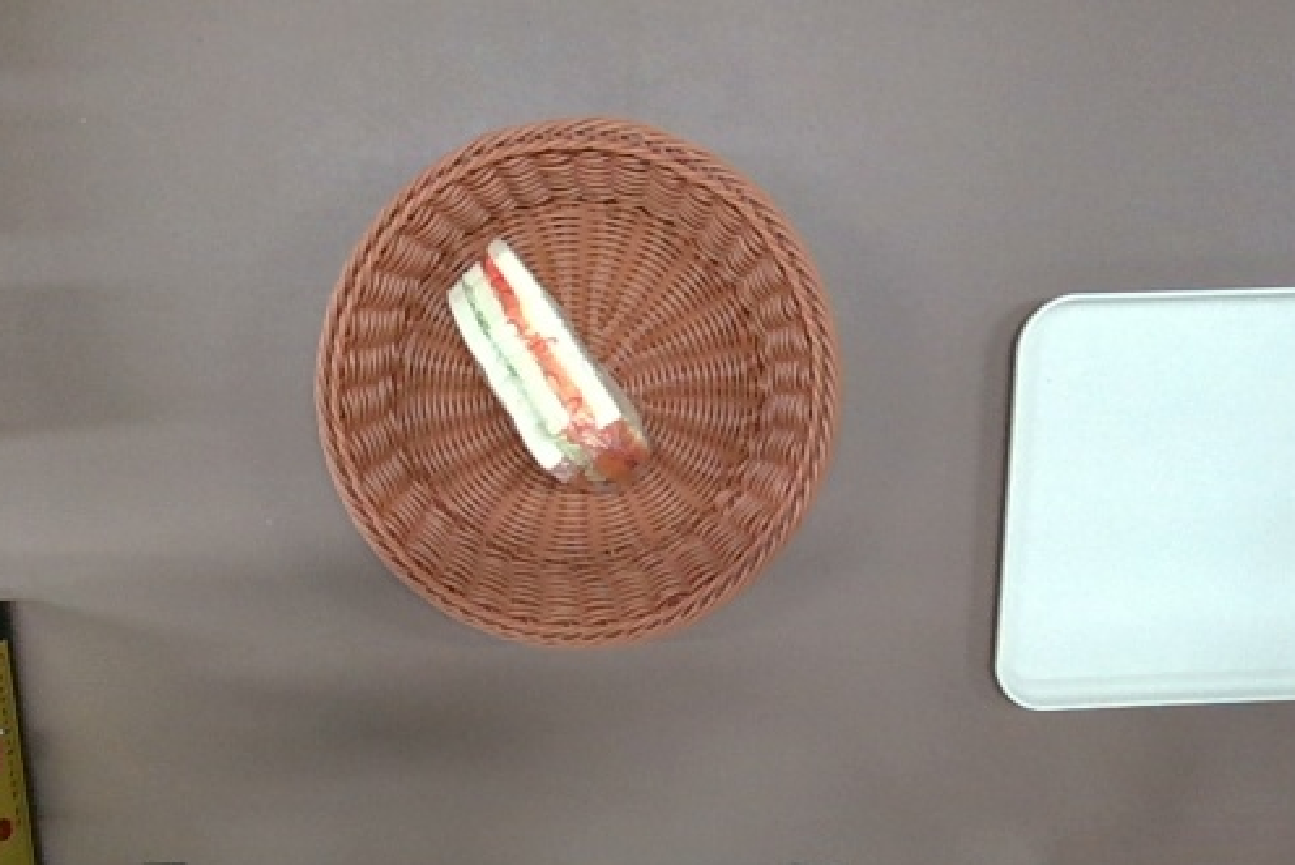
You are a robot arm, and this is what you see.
Is the basket near <685, 283> too wide for gripper fingers that max out at 10 centimetres?
Yes
which way does the basket near <685, 283> need to move to get to the tray near <1202, 537>? left or right?
Right
To get the basket near <685, 283> onto the tray near <1202, 537>, is the required image direction down or up?
Down
